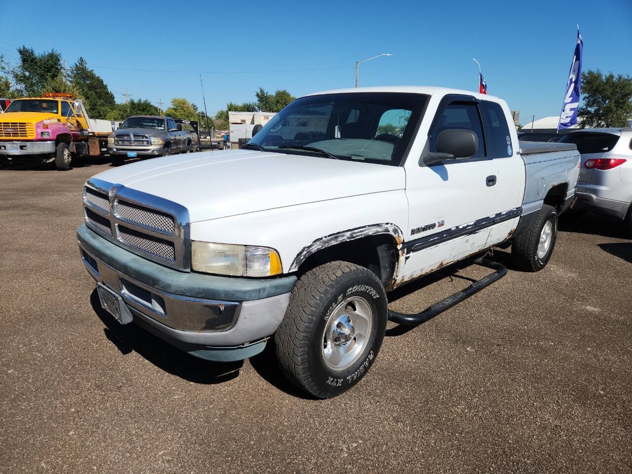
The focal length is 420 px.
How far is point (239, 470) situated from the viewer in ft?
6.75

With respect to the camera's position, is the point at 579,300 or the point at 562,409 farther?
the point at 579,300

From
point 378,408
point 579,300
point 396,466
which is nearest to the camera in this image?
point 396,466

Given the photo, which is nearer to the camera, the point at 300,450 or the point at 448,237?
the point at 300,450

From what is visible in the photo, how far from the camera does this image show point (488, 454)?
221 centimetres

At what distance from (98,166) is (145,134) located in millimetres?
3592

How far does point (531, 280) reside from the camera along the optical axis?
4.84 m

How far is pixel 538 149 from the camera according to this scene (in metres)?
4.52

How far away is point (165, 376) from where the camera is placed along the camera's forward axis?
280cm

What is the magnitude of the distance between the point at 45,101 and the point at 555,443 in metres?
16.9

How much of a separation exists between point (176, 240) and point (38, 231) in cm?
526

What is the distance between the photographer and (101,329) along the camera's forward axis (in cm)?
334

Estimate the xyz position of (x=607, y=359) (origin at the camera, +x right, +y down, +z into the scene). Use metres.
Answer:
(2.23, 0.94, 3.18)

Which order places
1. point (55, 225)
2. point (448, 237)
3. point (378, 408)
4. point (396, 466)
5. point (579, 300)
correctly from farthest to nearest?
1. point (55, 225)
2. point (579, 300)
3. point (448, 237)
4. point (378, 408)
5. point (396, 466)

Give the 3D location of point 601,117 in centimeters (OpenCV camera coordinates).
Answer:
(2847, -1190, 4147)

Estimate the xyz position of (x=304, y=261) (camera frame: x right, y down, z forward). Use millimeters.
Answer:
(-73, 163, 2715)

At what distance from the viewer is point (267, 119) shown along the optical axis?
28.3m

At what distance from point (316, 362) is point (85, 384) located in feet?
5.04

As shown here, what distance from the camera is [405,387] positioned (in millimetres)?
2754

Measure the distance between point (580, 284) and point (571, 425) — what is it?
2829 mm

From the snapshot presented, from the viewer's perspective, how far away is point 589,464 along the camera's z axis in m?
2.16

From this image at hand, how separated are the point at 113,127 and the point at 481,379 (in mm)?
22867

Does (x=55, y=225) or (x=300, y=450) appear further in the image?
(x=55, y=225)
